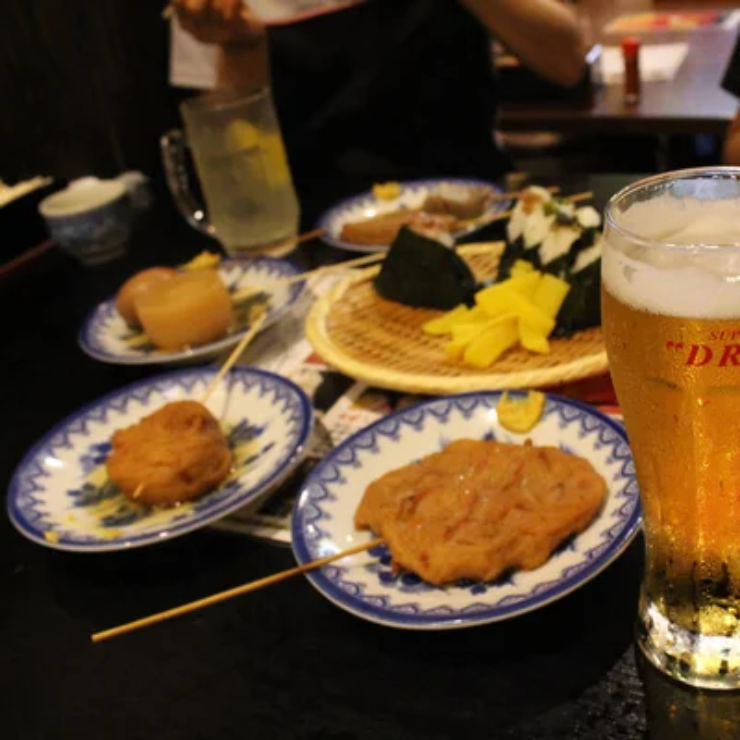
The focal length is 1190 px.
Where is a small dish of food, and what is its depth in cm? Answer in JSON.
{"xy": [468, 507], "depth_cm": 45.5}
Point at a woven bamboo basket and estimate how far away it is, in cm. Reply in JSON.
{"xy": [424, 357], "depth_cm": 62.0}
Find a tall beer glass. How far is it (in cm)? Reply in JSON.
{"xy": [718, 402], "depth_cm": 36.1}
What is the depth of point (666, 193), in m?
0.381
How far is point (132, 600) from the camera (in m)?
0.474
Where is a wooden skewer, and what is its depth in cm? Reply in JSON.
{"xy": [228, 592], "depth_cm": 43.6}
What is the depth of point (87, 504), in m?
0.522
